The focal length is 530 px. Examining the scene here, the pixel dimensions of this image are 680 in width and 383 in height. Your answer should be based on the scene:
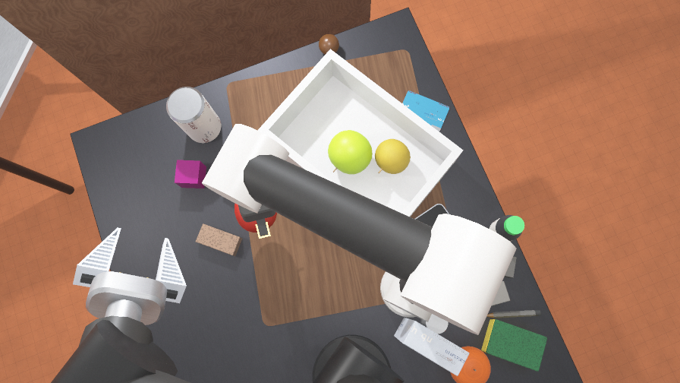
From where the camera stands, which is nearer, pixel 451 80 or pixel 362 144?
pixel 362 144

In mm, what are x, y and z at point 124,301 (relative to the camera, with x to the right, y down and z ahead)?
(-261, 133, 639)

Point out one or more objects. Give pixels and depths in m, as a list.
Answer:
- box [432,346]: 0.747 m
- can [193,114]: 0.890 m
- sponge [514,344]: 0.879 m
- pencil [514,314]: 0.918 m

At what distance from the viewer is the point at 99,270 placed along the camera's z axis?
66.5cm

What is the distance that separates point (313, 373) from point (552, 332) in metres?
0.420

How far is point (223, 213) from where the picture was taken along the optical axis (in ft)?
3.210

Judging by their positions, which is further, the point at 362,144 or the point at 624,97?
the point at 624,97

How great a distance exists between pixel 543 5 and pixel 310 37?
880 millimetres

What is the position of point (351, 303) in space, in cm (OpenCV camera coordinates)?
(2.1, 19.9, 93.7)

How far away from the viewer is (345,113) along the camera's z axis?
1.007 meters

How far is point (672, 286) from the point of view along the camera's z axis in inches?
62.78

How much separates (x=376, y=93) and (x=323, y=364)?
18.74 inches

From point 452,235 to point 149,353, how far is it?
360 millimetres

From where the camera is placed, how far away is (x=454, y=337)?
0.922 metres

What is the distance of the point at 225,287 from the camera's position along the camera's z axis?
3.118 feet

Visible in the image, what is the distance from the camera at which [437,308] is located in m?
0.430

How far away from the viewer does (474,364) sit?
853mm

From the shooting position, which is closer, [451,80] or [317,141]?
[317,141]
